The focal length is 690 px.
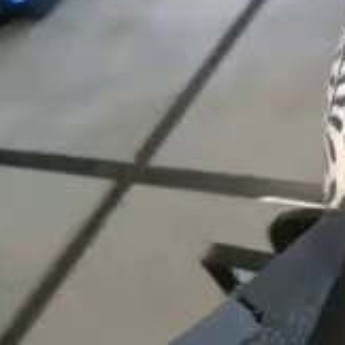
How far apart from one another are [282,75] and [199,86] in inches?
12.03

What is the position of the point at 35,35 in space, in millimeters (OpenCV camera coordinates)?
(-559, -594, 3205)

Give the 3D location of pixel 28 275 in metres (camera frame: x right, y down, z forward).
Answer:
(-0.359, 0.271, 2.048)

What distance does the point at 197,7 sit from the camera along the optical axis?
273.0cm

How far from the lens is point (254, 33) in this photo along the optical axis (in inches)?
94.45

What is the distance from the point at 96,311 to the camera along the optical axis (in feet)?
5.947

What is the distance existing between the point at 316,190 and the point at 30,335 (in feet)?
2.537

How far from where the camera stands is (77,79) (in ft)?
8.962

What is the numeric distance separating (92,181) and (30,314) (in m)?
0.451

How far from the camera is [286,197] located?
1.761 metres

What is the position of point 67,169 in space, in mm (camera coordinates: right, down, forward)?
(-307, -14, 2336)

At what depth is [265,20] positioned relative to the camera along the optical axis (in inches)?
95.31

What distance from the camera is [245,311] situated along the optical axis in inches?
2.87

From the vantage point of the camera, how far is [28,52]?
3.108 meters

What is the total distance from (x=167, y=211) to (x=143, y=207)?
0.092 meters

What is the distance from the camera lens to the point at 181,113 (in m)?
2.261

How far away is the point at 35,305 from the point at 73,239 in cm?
20.8
